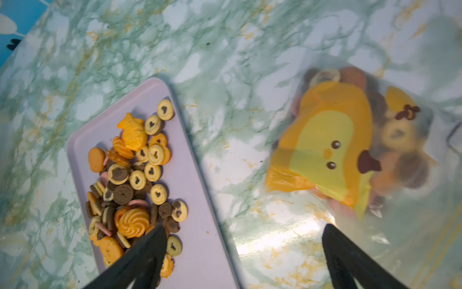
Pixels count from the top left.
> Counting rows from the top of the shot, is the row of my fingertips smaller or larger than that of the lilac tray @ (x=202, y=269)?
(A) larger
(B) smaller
(B)
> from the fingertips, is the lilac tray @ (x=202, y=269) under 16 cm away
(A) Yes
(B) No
(B)
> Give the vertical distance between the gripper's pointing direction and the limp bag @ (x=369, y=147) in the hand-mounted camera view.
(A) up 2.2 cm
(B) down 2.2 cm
(A)
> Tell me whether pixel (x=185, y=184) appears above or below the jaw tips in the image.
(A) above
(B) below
(A)
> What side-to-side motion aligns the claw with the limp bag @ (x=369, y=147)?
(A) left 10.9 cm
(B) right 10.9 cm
(B)
